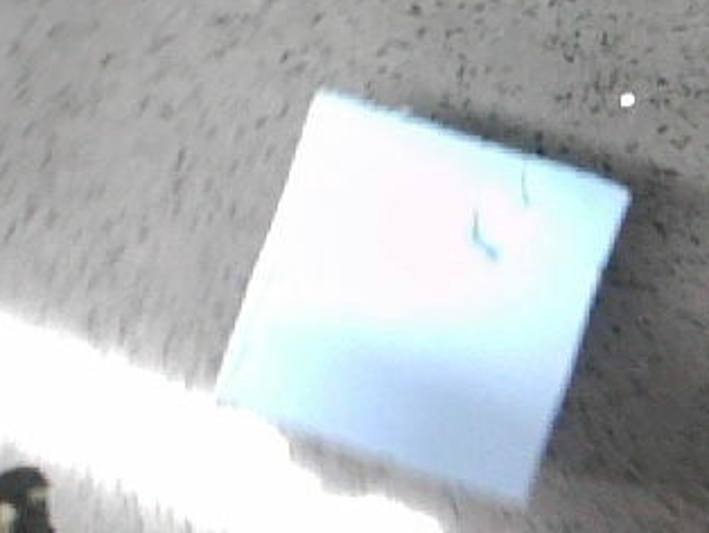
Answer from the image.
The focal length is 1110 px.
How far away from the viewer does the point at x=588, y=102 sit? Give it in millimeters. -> About 252 millimeters
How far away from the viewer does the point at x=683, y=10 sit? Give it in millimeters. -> About 250 millimeters
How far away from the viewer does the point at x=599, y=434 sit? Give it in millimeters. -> About 250 millimeters
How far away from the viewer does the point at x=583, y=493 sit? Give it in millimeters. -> About 250 millimeters
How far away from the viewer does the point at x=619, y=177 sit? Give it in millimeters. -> About 250 millimeters
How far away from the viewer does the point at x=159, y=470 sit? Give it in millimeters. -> About 260 millimeters
